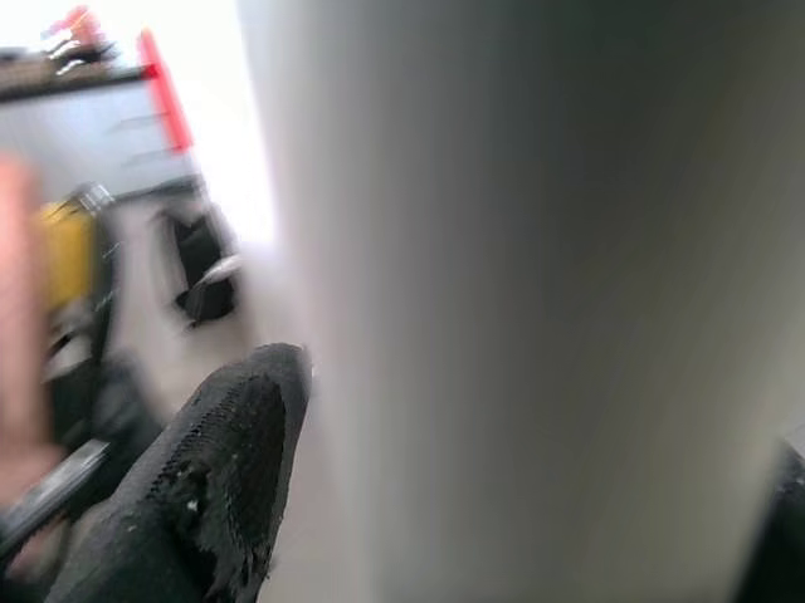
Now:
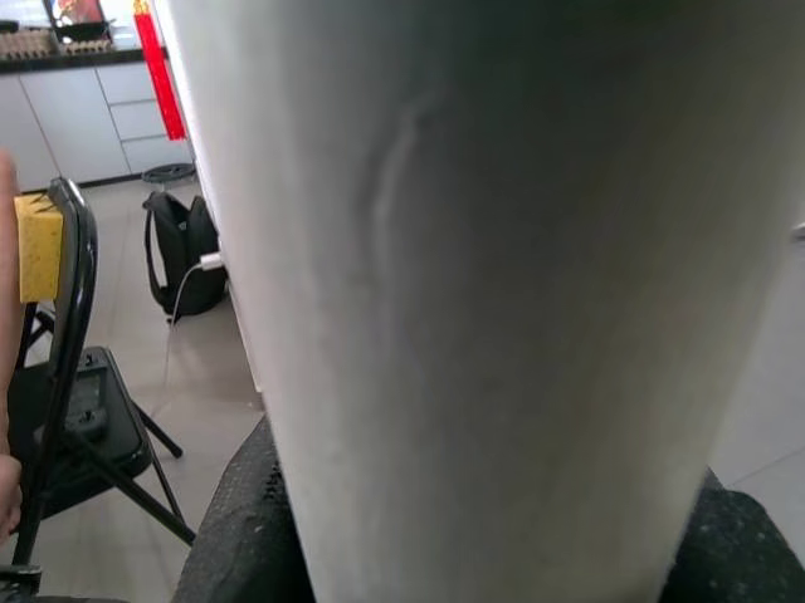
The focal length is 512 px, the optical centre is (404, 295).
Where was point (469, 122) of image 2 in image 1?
out of view
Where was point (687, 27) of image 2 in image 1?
out of view
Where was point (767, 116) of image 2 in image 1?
out of view
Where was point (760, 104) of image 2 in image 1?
out of view
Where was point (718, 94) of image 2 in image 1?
out of view
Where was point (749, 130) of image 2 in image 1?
out of view
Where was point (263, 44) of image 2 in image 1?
out of view
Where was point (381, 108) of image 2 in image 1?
out of view
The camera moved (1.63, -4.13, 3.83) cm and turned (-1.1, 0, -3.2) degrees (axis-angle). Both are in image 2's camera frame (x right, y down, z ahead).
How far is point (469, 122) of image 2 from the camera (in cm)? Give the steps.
In image 1: out of view, so can't triangulate
Depth ≈ 4.8 cm
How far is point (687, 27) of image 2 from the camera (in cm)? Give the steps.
In image 1: out of view, so can't triangulate
Depth ≈ 4.7 cm
